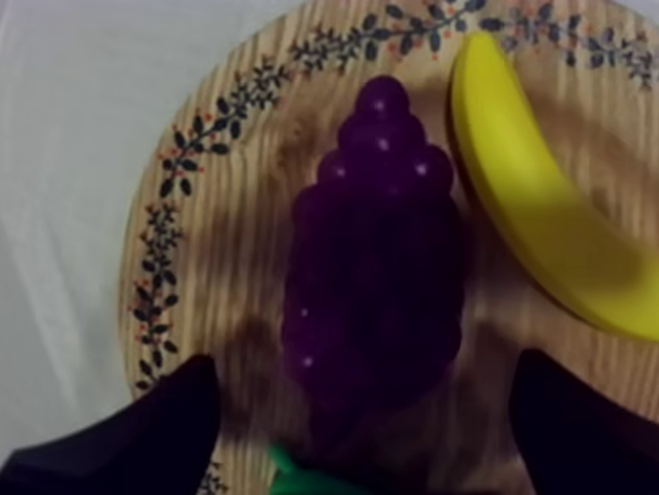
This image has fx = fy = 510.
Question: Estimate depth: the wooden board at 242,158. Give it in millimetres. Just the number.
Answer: 221

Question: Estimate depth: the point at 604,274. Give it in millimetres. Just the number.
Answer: 159

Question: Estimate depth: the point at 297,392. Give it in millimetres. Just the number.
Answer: 229

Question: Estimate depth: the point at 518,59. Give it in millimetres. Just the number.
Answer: 182

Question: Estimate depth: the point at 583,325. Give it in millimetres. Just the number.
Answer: 191

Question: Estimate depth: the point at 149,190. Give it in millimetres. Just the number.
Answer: 234

